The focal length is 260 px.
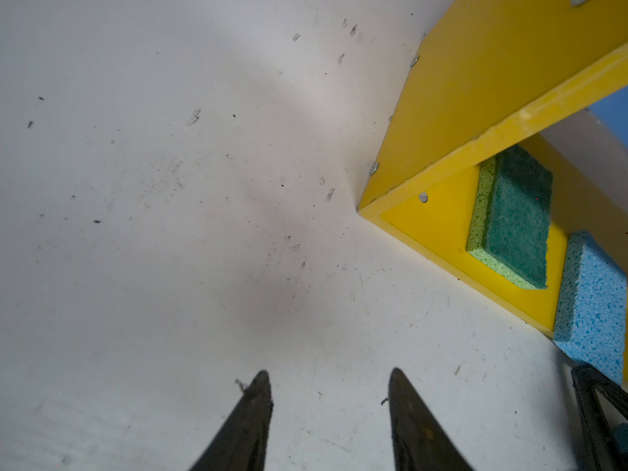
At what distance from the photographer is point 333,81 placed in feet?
0.702

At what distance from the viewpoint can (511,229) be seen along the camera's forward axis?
0.206 meters

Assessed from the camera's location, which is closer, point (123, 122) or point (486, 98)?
point (486, 98)

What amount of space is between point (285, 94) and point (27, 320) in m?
0.186

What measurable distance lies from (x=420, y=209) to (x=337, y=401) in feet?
0.458

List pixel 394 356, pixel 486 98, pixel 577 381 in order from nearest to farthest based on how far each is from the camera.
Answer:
pixel 486 98
pixel 394 356
pixel 577 381

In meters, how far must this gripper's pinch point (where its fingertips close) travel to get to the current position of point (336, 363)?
0.079

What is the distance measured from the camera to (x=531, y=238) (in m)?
0.214

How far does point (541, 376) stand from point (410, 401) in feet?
0.802

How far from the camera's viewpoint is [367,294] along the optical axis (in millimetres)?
186

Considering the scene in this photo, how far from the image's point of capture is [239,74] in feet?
0.613

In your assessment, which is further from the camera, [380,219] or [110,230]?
[380,219]

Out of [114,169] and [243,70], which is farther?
[243,70]

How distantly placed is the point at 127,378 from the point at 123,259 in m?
0.054

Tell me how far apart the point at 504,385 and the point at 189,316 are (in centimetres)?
24.5

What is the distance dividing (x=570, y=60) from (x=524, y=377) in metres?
0.243

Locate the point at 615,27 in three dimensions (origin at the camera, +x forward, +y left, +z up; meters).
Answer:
(0.068, -0.085, 0.055)

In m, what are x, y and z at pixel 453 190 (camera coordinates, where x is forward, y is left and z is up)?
(0.219, -0.120, 0.036)

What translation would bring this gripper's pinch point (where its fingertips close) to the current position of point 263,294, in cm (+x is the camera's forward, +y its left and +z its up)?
(6.8, 3.5, 1.6)

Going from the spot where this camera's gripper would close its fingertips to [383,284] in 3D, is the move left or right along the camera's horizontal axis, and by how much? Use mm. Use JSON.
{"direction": "right", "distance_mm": 47}

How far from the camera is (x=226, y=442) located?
6.6cm

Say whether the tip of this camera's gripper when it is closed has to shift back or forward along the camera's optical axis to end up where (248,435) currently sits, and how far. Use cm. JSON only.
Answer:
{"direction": "back", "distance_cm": 2.4}

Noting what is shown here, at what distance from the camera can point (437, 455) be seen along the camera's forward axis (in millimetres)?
60

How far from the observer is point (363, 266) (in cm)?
19.0

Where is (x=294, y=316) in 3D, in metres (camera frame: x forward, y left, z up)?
(0.166, 0.011, -0.047)

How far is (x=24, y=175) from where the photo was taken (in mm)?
136

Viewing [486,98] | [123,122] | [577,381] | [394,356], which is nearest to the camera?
[486,98]
